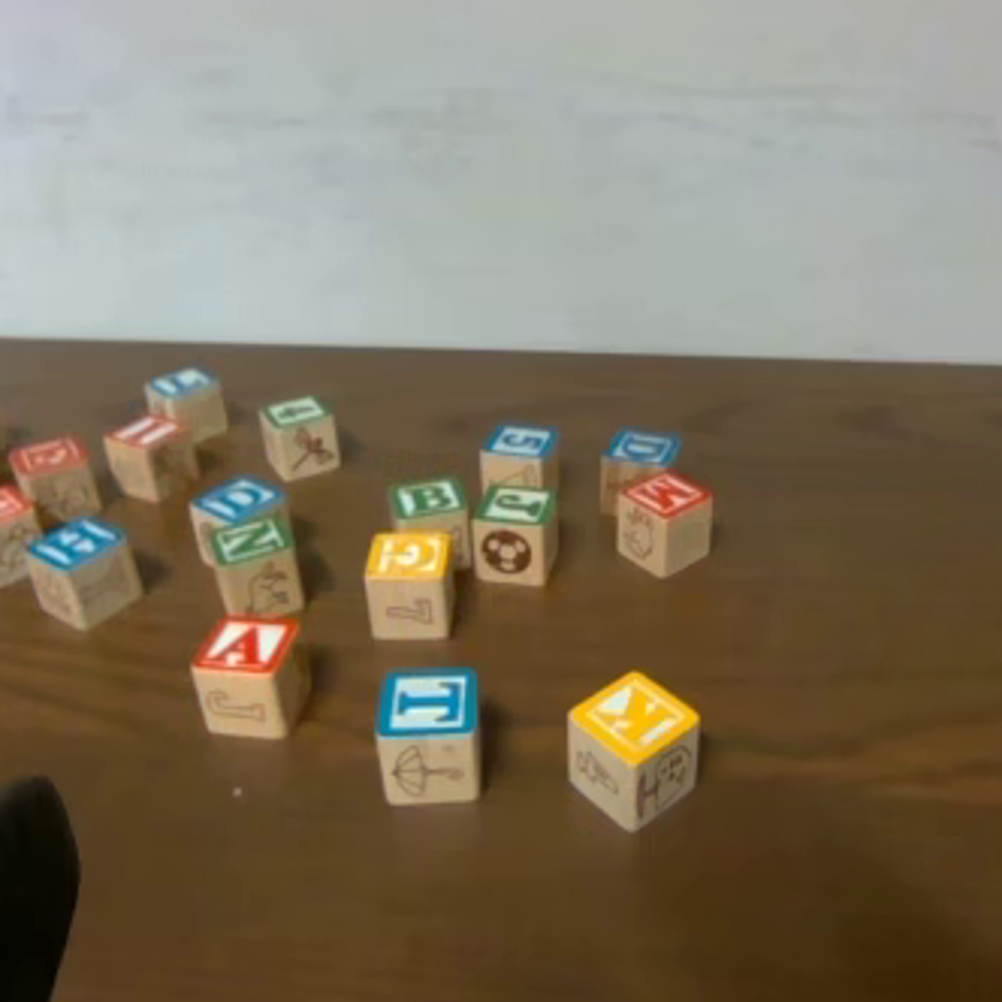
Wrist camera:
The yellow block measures 4.4 centimeters across.
